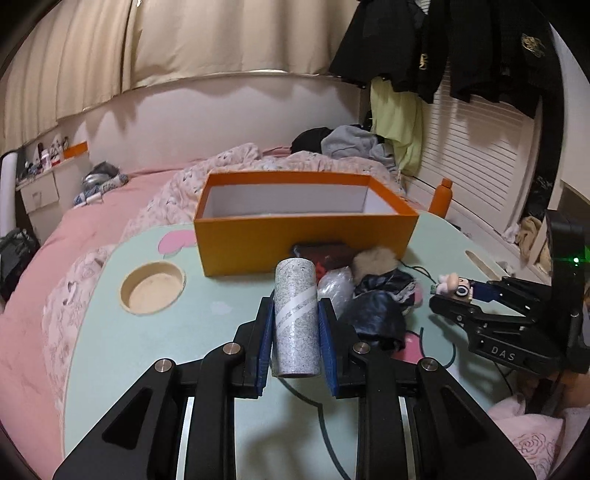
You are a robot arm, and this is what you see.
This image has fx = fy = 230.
How far is the box seen at <302, 236> located from pixel <124, 278>, in mm? 203
Do you have the grey roll in sight? Return a boolean. true
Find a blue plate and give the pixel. not visible
